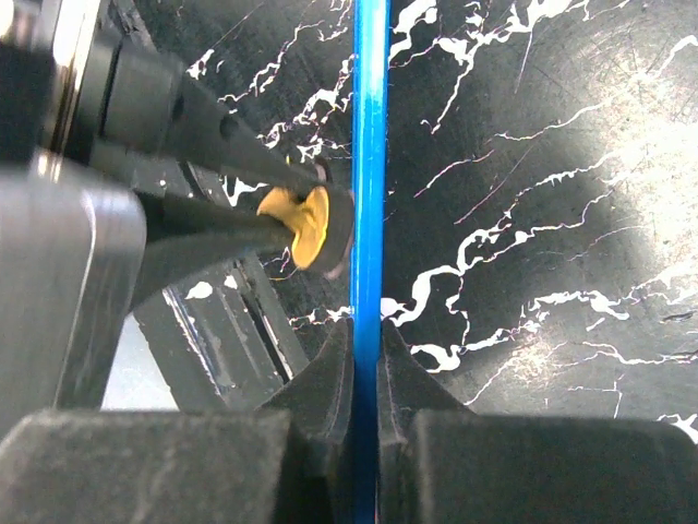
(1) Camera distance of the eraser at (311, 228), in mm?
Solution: Roughly 192 millimeters.
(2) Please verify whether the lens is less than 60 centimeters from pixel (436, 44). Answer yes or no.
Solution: yes
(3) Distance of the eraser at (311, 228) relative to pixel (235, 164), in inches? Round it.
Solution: Roughly 2 inches in a straight line.
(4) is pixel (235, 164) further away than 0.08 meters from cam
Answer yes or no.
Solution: yes
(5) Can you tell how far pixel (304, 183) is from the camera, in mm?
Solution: 189 millimeters or so.
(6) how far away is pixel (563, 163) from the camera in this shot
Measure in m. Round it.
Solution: It's roughly 0.25 meters from the lens.
